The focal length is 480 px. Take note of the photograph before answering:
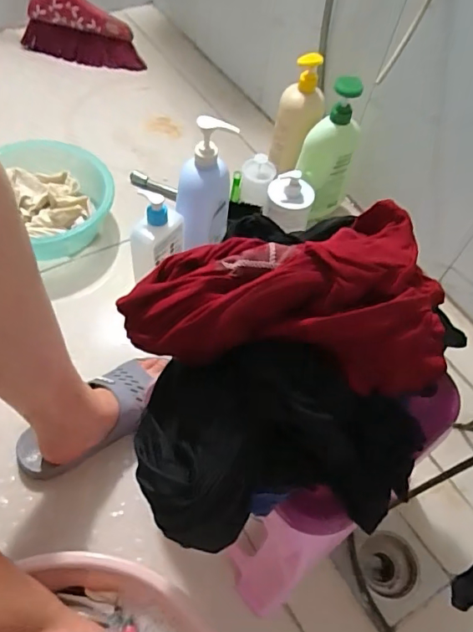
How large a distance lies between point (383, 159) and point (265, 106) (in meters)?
0.629

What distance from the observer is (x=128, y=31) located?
122.5 cm

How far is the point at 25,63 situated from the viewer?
1.247m

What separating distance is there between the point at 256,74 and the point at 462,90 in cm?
71.2

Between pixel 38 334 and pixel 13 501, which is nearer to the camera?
pixel 38 334

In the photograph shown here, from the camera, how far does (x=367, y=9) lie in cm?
85.7

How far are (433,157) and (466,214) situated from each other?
113 mm

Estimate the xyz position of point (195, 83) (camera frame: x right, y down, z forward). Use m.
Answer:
(-0.106, -0.588, 1.248)

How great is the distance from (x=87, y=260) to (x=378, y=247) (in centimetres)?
67.6

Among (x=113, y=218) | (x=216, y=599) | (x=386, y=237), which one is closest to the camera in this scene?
(x=386, y=237)

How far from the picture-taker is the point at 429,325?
32.2 centimetres

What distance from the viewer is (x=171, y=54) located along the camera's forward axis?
4.134 ft

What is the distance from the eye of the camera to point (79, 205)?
892 millimetres

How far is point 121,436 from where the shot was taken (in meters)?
0.687

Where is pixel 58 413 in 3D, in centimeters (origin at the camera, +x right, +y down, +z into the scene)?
(-21.8, 11.8, 57.9)

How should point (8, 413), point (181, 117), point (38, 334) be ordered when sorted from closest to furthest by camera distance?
1. point (38, 334)
2. point (8, 413)
3. point (181, 117)

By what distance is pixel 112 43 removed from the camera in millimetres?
1217

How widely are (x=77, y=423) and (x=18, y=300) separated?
0.247m

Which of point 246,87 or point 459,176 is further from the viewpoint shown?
point 246,87

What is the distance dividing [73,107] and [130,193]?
1.229ft

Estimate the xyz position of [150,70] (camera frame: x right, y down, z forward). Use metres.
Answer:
(-0.218, -0.619, 1.244)

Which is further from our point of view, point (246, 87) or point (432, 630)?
point (246, 87)

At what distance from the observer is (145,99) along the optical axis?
1.252 meters
